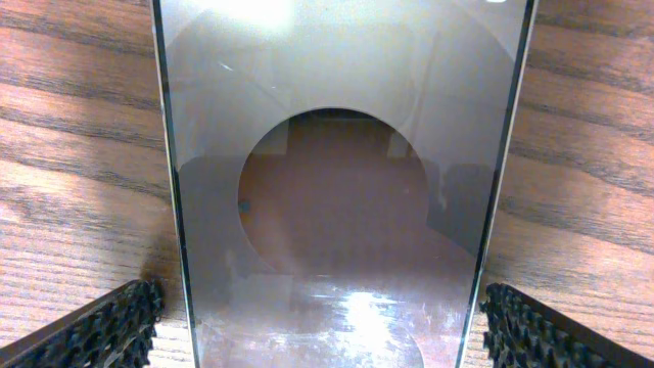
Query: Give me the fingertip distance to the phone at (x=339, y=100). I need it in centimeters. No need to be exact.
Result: It's 6 cm.
